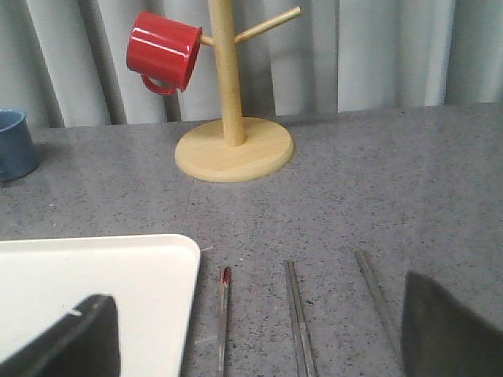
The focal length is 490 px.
(1) Judging by the image, how wide do you think the red mug is in cm? Roughly is fine. Digits only.
Solution: 7
(2) Which is the more distant of the tray and the red mug?
Solution: red mug
